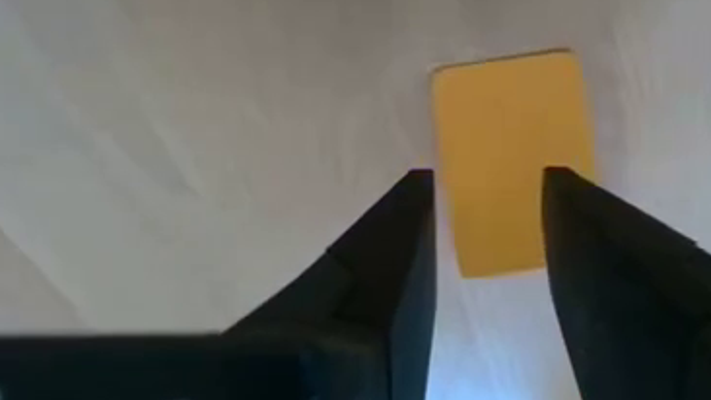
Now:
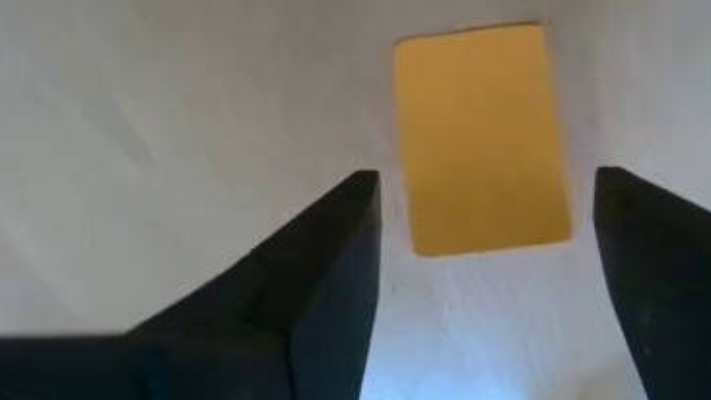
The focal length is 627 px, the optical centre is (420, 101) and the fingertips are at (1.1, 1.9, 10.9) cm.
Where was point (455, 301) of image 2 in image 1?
[486, 320]
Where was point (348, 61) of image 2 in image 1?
[386, 92]
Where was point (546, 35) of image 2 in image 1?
[577, 62]
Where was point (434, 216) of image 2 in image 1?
[474, 239]
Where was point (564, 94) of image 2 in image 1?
[591, 116]
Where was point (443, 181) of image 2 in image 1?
[488, 208]
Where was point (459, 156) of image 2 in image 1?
[501, 183]
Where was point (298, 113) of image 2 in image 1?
[337, 144]
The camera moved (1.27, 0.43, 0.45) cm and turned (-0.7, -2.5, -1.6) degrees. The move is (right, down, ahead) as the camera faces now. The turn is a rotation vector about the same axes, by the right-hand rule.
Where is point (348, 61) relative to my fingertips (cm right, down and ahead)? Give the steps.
In image 1: (386, 92)
Lens distortion: small
With the camera's turn undone = (386, 92) rotated by (0.7, 2.5, 1.6) degrees = (414, 84)
Shift in x = 414 − 348 = 66 px
Pixels from centre = 414 − 420 = -6 px
Depth = (focal length × move right − pixels from centre × move ahead) / shift = (627 × 1.27 − (-6) × 0.45) / 66 = (796.29 − (-2.7)) / 66 = 798.99 / 66 = 12.1 cm
Right of the camera = (x − centre x) × depth / focal length = (348 − 420) × 12.1 / 627 = -1.4 cm
Down from the camera = (y − centre y) × depth / focal length = (61 − 101) × 12.1 / 627 = -0.8 cm
Offset = (right, down, depth) − fingertips = (-1.4, -0.8, 12.1) − (1.1, 1.9, 10.9) = (-2.5, -2.7, 1.2) cm
If I closed now, would that point be between the fingertips? no
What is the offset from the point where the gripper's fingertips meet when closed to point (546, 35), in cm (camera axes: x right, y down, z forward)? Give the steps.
In image 1: (577, 62)
Lens distortion: small
With the camera's turn undone = (577, 62) rotated by (0.7, 2.5, 1.6) degrees = (608, 59)
Shift in x = 608 − 546 = 62 px
Pixels from centre = 608 − 420 = 188 px
Depth = (focal length × move right − pixels from centre × move ahead) / shift = (627 × 1.27 − 188 × 0.45) / 62 = (796.29 − 84.6) / 62 = 711.69 / 62 = 11.5 cm
Right of the camera = (x − centre x) × depth / focal length = (546 − 420) × 11.5 / 627 = 2.3 cm
Down from the camera = (y − centre y) × depth / focal length = (35 − 101) × 11.5 / 627 = -1.2 cm
Offset = (right, down, depth) − fingertips = (2.3, -1.2, 11.5) − (1.1, 1.9, 10.9) = (1.2, -3.1, 0.6) cm
If I closed now, would that point be between the fingertips? no
